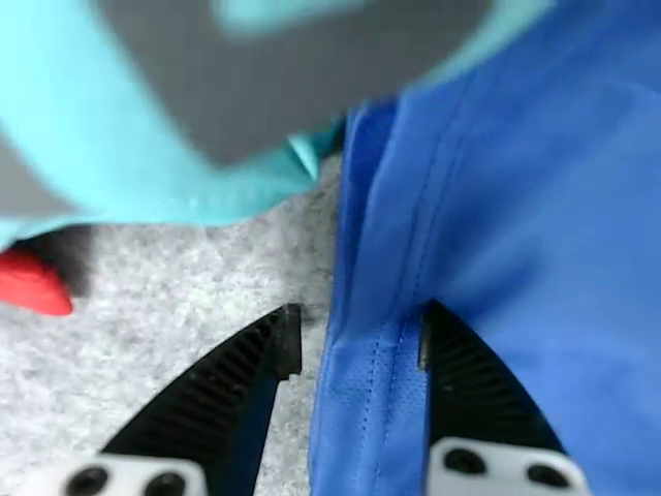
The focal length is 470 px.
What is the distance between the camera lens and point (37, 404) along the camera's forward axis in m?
0.147

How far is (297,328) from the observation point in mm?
120

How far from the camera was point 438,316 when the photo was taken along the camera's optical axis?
11.3 cm

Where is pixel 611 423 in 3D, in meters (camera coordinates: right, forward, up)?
(0.080, 0.128, -0.049)

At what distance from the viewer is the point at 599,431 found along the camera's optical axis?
12.9cm

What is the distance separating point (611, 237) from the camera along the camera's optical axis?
108mm

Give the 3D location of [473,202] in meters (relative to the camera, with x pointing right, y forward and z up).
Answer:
(0.035, 0.106, 0.009)

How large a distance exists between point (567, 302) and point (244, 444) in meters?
0.083

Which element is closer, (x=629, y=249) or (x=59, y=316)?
(x=629, y=249)

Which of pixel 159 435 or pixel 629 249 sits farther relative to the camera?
pixel 629 249

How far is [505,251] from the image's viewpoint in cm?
11.1

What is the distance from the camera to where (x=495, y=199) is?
0.106 metres

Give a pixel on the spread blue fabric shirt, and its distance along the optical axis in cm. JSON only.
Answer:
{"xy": [516, 207], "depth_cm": 10.6}

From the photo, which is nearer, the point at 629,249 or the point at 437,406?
the point at 437,406

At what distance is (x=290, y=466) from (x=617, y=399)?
0.339 ft

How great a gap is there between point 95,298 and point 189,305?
0.025m

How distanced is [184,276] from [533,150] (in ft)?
0.290

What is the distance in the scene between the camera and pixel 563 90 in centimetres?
9.6
